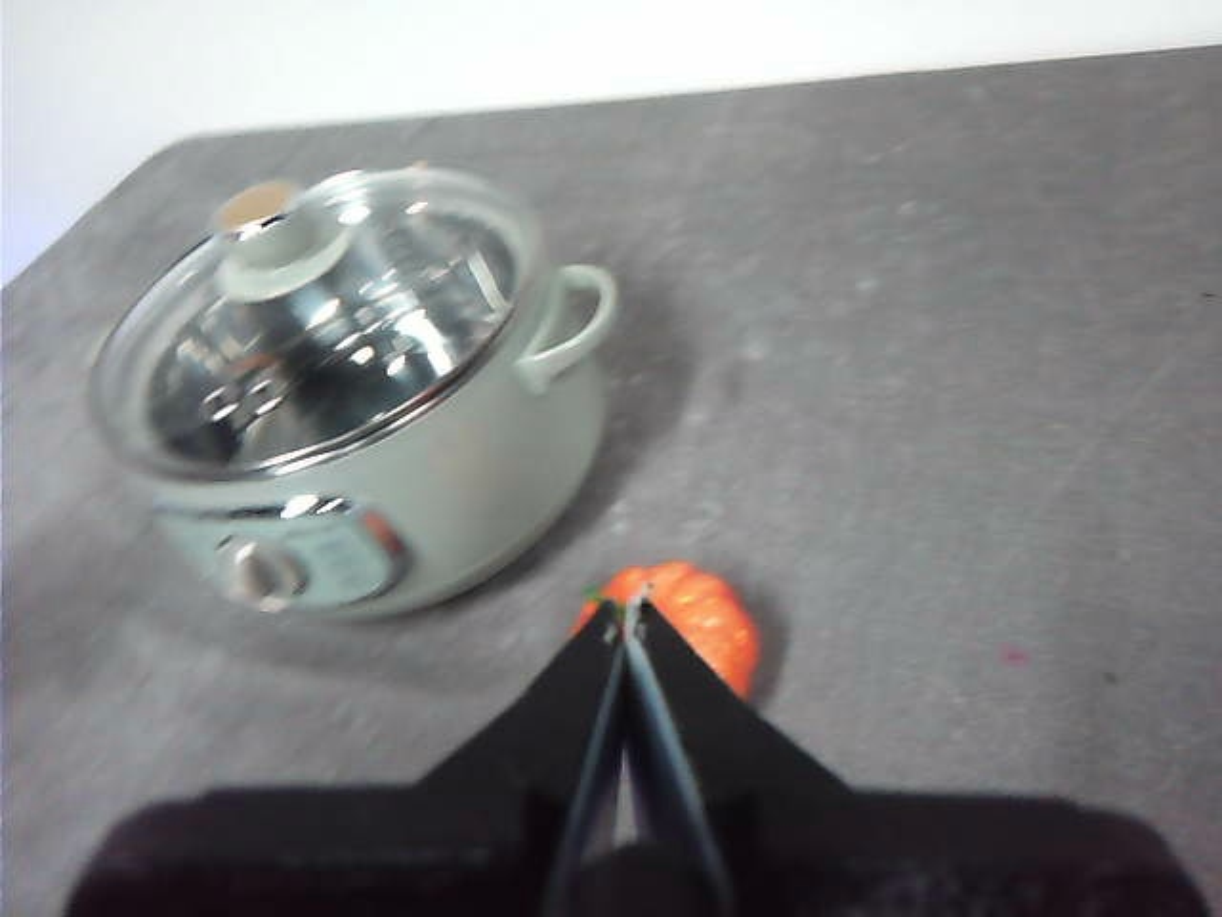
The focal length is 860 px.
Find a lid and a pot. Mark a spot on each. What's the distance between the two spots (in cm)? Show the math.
Lid: pixel (340, 300), depth ≈ 48.9 cm
Pot: pixel (379, 300), depth ≈ 50.4 cm
Offset across the image ≈ 1.7 cm
Depth offset = 50.4 - 48.9 = 1.5 cm
Total distance = √(offset across the image² + depth offset²) = √(1.7² + 1.5²) = 2.3 cm
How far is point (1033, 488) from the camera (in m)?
0.425
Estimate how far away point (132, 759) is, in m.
0.449
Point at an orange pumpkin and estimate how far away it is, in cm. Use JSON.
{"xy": [697, 600], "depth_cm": 36.9}
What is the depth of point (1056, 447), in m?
0.437
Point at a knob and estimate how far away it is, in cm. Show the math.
Location: (260, 574)
Edges: (218, 557), (301, 591)
Size in the image = √((301 - 218)² + (591 - 557)²) = 90 px
Physical size ≈ 3.9 cm
Distance from the camera = focal length · physical size / size in the image = 860 · 3.9 / 90 = 37.3 cm
